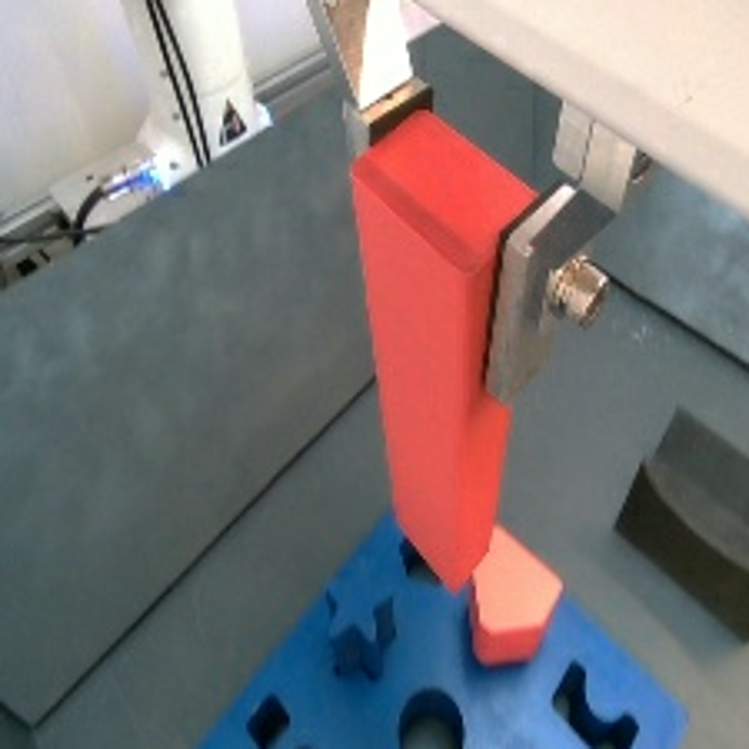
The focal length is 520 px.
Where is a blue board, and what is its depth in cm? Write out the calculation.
Location: (584, 717)
Edges: (257, 675), (650, 675)
Apparent span = 650 - 257 = 393 px
True span ~ 26.6 cm
Distance from the camera = focal length * true span / apparent span = 520 * 26.6 / 393 = 35.2 cm
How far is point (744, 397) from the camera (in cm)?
53.7
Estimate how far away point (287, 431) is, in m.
0.49
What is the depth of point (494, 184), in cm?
11.8
